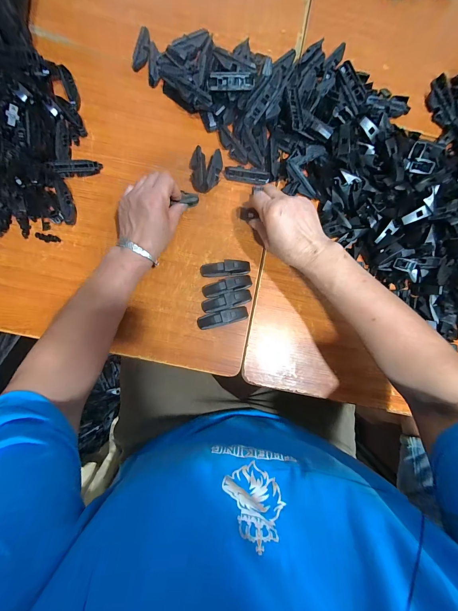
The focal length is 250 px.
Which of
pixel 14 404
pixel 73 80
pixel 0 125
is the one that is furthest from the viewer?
pixel 73 80

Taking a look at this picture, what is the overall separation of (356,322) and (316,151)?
0.295m

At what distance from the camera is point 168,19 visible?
0.480 metres

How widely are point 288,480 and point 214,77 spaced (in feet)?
1.830

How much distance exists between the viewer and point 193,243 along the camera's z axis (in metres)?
0.412

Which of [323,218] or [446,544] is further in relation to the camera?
[323,218]

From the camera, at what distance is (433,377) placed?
0.847 feet

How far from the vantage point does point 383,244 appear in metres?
0.406

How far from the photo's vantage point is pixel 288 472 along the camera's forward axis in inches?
10.08

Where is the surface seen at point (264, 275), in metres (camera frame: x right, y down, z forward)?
(0.057, -0.048, 0.411)

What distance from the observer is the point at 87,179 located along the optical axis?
0.414 metres

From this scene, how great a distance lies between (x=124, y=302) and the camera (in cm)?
34.6

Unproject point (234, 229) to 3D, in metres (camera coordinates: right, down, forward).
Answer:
(0.010, -0.125, 0.420)

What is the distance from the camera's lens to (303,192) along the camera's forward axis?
0.423 meters

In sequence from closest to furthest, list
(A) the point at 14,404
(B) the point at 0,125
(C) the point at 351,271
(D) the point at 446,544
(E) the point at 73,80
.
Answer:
(D) the point at 446,544 < (A) the point at 14,404 < (C) the point at 351,271 < (B) the point at 0,125 < (E) the point at 73,80

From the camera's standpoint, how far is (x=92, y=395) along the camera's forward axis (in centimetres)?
84.0

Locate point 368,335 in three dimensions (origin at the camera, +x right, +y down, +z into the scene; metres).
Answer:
(0.163, 0.036, 0.297)

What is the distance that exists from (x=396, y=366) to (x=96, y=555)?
1.034 feet

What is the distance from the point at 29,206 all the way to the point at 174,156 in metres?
0.238

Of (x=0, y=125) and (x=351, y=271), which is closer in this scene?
(x=351, y=271)

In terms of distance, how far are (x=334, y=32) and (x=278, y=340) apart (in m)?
0.608

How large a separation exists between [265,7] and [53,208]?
560 mm

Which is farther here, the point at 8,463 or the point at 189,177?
the point at 189,177
